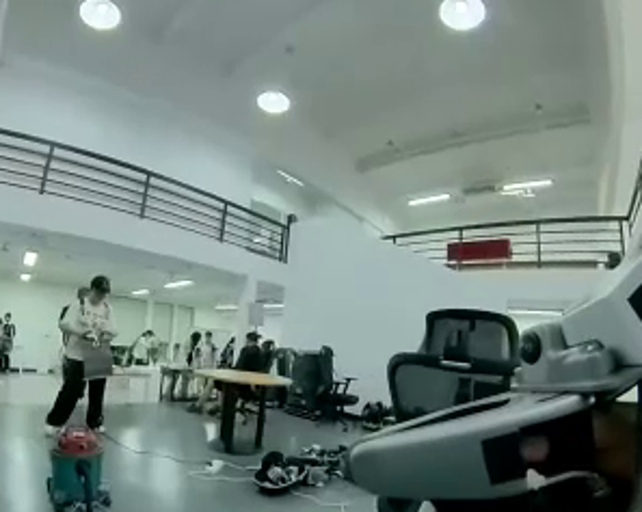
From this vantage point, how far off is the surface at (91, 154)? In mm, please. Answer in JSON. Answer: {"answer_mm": 4248}
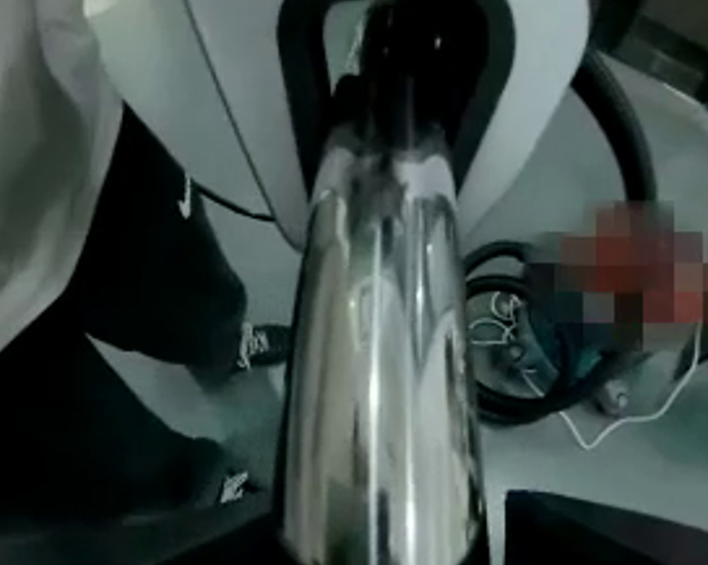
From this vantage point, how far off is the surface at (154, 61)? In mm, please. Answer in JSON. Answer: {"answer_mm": 1747}
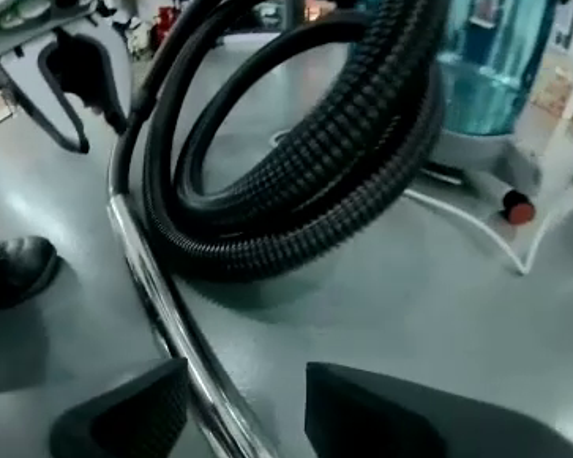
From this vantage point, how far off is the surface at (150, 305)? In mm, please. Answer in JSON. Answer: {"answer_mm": 192}
